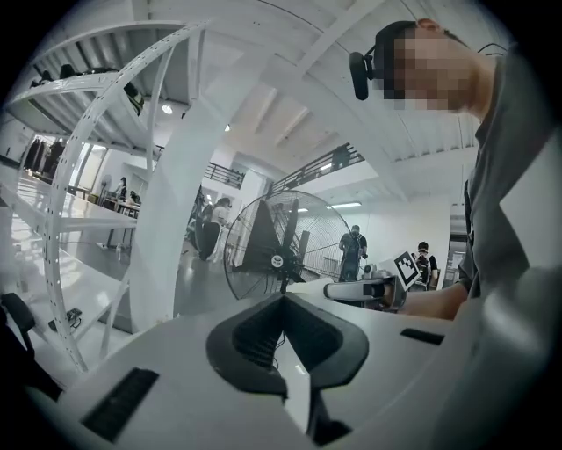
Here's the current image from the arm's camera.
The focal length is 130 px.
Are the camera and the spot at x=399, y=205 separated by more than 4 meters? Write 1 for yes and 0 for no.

0

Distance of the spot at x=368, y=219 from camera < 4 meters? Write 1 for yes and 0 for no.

1

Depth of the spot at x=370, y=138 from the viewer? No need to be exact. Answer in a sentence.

It's about 1.5 meters away.

